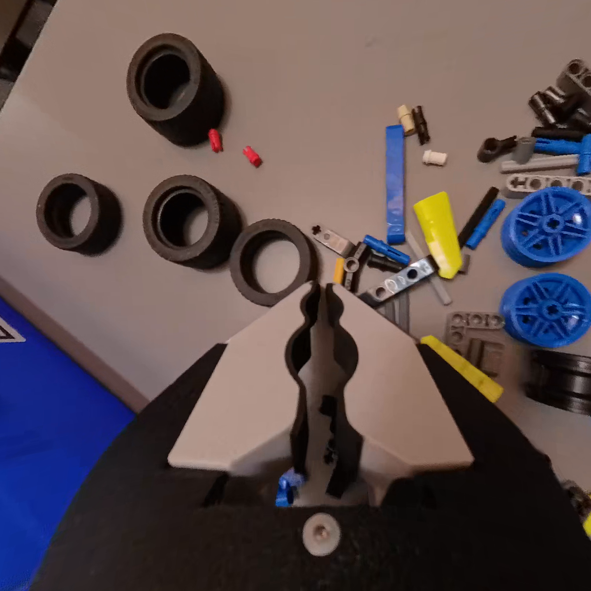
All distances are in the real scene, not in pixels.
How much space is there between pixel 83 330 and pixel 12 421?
73 mm

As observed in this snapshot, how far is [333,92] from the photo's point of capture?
0.547ft

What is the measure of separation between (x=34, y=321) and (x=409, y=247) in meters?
0.228

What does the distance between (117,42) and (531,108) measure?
22.7 centimetres

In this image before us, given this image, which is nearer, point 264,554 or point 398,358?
point 264,554

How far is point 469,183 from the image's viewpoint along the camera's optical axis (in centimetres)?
14.5

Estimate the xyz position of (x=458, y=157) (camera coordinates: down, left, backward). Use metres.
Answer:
(-0.064, -0.078, -0.147)

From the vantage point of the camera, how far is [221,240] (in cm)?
16.0

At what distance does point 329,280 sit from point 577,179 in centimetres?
11.4

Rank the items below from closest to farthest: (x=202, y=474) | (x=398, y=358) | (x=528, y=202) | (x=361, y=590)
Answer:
(x=361, y=590) → (x=202, y=474) → (x=398, y=358) → (x=528, y=202)

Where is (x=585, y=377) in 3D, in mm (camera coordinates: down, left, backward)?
(30, -106, -102)

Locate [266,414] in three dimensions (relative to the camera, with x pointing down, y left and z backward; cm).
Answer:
(2.9, 0.6, -7.3)

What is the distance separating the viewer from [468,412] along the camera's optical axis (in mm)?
70

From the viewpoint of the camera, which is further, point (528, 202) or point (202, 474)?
point (528, 202)

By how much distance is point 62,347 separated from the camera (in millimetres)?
204

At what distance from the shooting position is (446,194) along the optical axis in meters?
0.141

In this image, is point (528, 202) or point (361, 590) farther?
point (528, 202)

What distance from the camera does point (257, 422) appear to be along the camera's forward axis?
0.071 meters

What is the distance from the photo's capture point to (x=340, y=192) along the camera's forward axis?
16.2 centimetres

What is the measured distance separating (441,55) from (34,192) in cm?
24.3

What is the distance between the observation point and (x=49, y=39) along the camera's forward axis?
0.219 metres

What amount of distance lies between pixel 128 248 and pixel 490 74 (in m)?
0.207

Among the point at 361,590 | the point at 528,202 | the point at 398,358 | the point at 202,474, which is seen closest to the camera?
the point at 361,590
